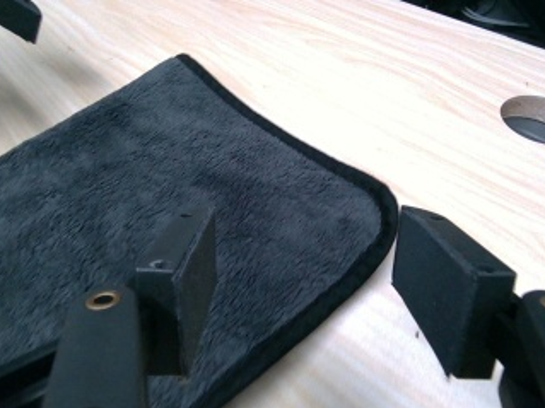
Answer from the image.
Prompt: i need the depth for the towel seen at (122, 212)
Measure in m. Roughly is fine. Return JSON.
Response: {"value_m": 0.19}

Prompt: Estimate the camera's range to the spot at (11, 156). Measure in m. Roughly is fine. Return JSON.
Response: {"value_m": 0.22}

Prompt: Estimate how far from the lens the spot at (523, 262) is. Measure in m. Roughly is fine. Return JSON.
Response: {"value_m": 0.18}

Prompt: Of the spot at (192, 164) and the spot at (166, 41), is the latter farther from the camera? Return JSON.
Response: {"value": true}

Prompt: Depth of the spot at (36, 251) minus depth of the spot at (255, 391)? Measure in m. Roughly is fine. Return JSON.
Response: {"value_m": 0.03}

